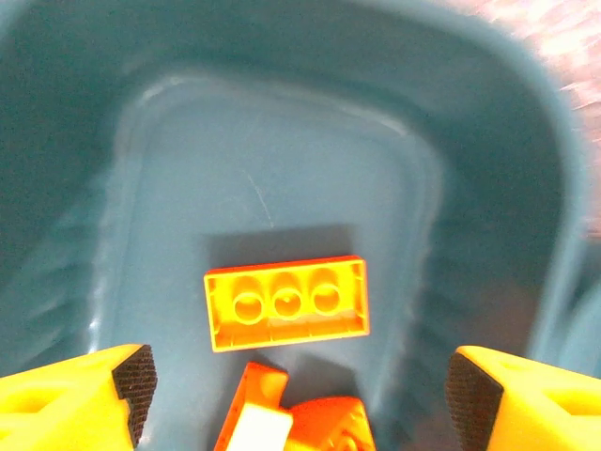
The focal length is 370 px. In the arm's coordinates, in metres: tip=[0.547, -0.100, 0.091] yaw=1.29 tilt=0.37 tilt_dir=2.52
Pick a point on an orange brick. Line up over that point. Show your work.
Orange brick: pixel (286, 303)
Going straight down, the gripper lands at: (284, 298)
Error right in the picture ≈ 0.001 m
Error up in the picture ≈ -0.003 m
Picture right, in the arm's axes = (cos(yaw), sin(yaw)) = (cos(1.29), sin(1.29)) = (0.277, 0.961)
Picture up, in the arm's axes = (-sin(yaw), cos(yaw)) = (-0.961, 0.277)
Move = error right × picture right + error up × picture up = 0.001 × (0.277, 0.961) + (-0.003) × (-0.961, 0.277) = (0.003, 0.000) m
Target = tip + move = (0.547, -0.100) + (0.003, 0.000) = (0.550, -0.100) m
Length of the move = √(0.003² + 0.000²) = 0.003 m
Lined up already (within 0.02 m)? 0.003 < 0.02, so yes
